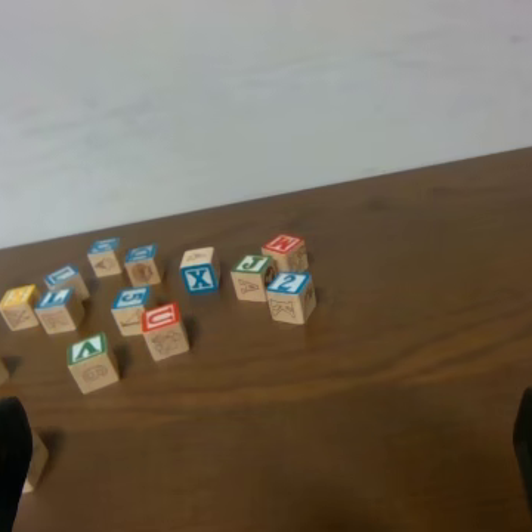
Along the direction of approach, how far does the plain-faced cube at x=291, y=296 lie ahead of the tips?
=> approx. 26.1cm
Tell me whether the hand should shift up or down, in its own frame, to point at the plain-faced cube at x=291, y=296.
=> down
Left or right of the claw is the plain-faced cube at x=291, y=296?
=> right
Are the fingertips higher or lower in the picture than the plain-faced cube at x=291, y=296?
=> lower
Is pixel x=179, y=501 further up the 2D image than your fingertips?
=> no
